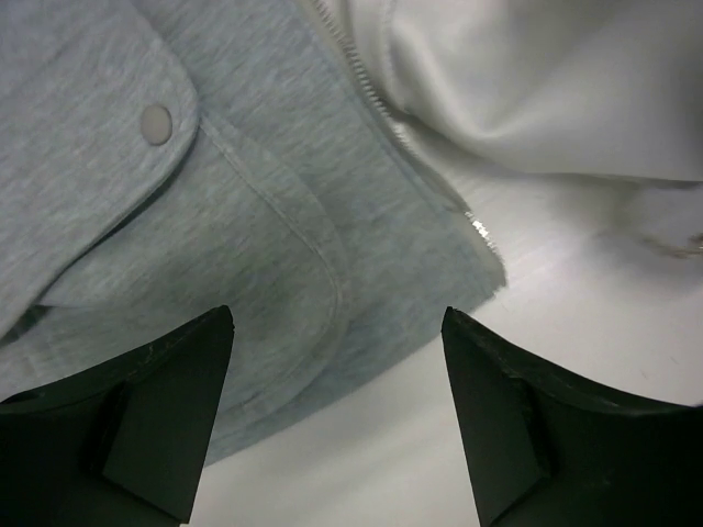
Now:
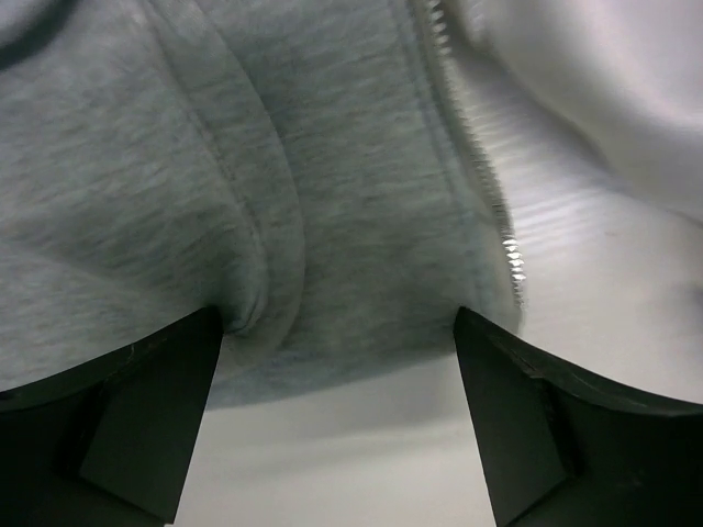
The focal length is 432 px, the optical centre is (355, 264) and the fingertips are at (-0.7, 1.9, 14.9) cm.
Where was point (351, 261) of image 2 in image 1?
[377, 267]
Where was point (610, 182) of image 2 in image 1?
[519, 175]
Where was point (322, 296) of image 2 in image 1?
[365, 298]
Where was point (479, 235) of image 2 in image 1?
[452, 221]
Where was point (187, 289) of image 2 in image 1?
[275, 315]
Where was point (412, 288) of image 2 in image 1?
[423, 271]
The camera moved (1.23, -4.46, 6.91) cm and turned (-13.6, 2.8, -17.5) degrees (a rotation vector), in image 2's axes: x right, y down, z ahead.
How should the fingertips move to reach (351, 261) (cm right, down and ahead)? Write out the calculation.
Same point in image 1: (377, 267)
Lens distortion: small
With the camera's turn undone = (377, 267) rotated by (13.6, -2.8, 17.5) degrees = (370, 168)
Shift in y = 168 - 261 = -93 px
Pixels from centre = 168 - 264 = -96 px
Depth = (focal length × move down - pixels from centre × move ahead) / shift = (432 × (-4.46) - (-96) × 6.91) / (-93) = (-1926.72 - (-663.36)) / (-93) = -1263.36 / (-93) = 13.6 cm
Right of the camera = (x - centre x) × depth / focal length = (351 - 355) × 13.6 / 432 = -0.1 cm
Down from the camera = (y - centre y) × depth / focal length = (261 - 264) × 13.6 / 432 = -0.1 cm
From the fingertips = (right, down, depth) - fingertips = (-0.1, -0.1, 13.6) - (-0.7, 1.9, 14.9) = (0.6, -2.0, -1.3) cm
Would the fingertips close on that exact spot? no
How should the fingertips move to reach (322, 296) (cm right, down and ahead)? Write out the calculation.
Same point in image 1: (365, 298)
Lens distortion: small
With the camera's turn undone = (365, 298) rotated by (13.6, -2.8, 17.5) degrees = (349, 195)
Shift in y = 195 - 296 = -101 px
Pixels from centre = 195 - 264 = -69 px
Depth = (focal length × move down - pixels from centre × move ahead) / shift = (432 × (-4.46) - (-69) × 6.91) / (-101) = (-1926.72 - (-476.79)) / (-101) = -1449.93 / (-101) = 14.4 cm
Right of the camera = (x - centre x) × depth / focal length = (322 - 355) × 14.4 / 432 = -1.1 cm
Down from the camera = (y - centre y) × depth / focal length = (296 - 264) × 14.4 / 432 = 1.1 cm
From the fingertips = (right, down, depth) - fingertips = (-1.1, 1.1, 14.4) - (-0.7, 1.9, 14.9) = (-0.4, -0.8, -0.5) cm
Would the fingertips close on that exact spot? yes
